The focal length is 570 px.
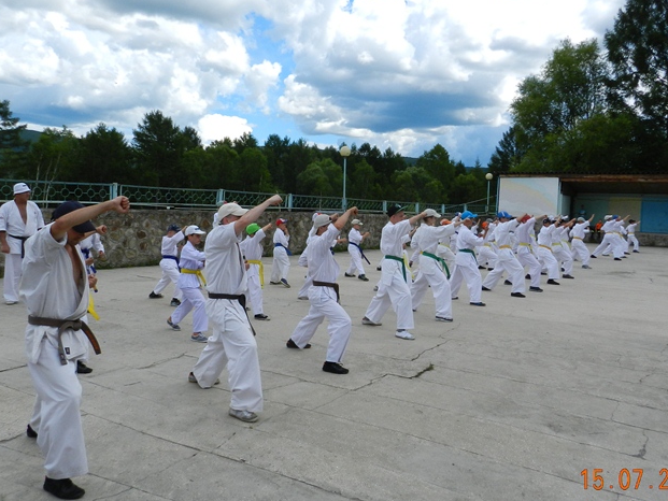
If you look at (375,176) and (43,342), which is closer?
(43,342)

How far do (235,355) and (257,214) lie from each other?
1197 millimetres

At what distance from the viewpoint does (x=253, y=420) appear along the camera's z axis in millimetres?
4697

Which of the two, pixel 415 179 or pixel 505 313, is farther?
pixel 415 179

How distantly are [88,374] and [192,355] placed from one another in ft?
4.11

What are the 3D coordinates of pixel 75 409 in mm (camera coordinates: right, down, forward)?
(-1567, 961, 3529)

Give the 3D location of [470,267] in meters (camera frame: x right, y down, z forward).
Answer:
(2.61, 0.31, 11.00)

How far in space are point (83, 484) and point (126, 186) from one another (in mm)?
11642

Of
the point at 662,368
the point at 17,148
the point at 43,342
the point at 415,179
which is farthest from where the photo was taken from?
the point at 415,179

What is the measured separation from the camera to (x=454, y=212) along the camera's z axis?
3398cm

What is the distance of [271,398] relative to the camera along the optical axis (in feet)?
17.5

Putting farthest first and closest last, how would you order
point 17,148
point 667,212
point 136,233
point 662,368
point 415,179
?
point 415,179
point 17,148
point 667,212
point 136,233
point 662,368

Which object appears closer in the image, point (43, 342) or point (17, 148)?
point (43, 342)

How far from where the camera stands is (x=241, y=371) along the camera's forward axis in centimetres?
473

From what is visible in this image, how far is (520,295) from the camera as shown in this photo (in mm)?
12642

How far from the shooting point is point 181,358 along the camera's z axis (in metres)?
6.59

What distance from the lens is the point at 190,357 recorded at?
665cm

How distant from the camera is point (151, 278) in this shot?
1274cm

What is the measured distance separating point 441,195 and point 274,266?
2056 inches

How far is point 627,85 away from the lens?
40948 millimetres

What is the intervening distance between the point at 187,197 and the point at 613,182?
2362cm

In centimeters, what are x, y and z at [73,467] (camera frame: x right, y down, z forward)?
(-154, 128, 345)

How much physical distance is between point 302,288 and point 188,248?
11.5ft
